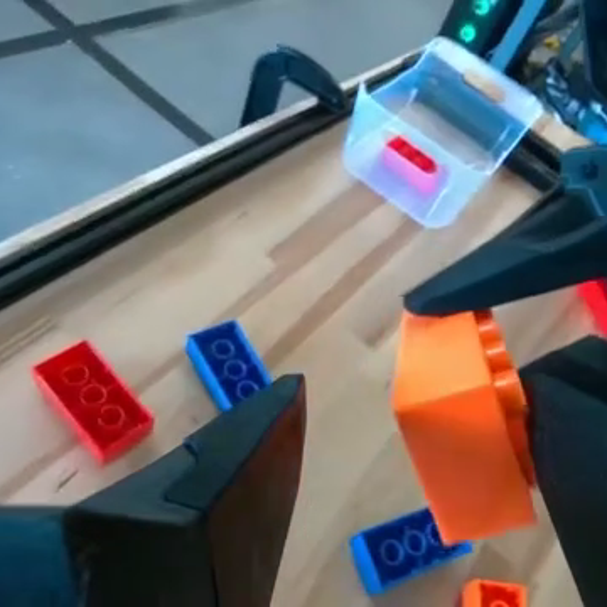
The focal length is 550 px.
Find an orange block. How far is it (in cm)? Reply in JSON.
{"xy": [459, 395], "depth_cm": 10.7}
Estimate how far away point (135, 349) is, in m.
0.34
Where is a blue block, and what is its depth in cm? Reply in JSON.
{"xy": [398, 548], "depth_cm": 30.9}
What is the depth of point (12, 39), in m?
1.70
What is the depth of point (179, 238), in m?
0.40
